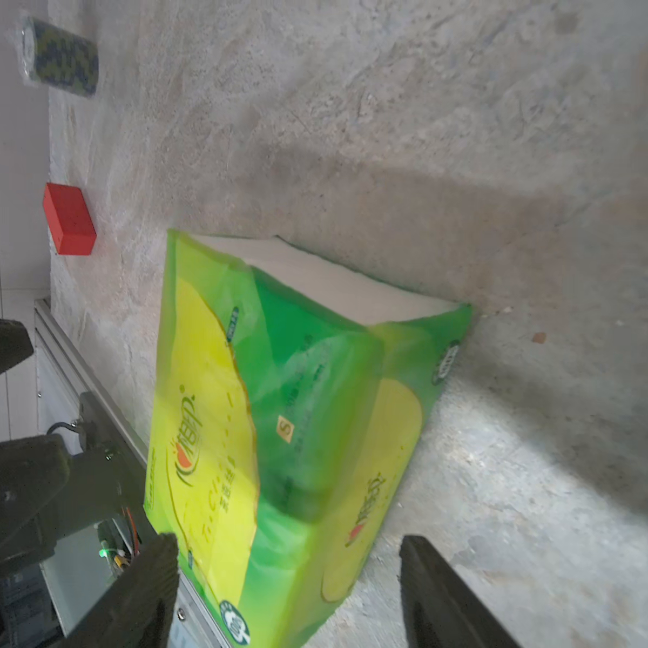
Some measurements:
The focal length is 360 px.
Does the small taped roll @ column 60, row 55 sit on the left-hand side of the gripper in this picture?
yes
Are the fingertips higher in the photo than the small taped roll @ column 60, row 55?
no
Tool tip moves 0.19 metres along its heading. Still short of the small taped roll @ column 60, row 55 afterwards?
yes
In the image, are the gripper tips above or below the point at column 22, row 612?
above
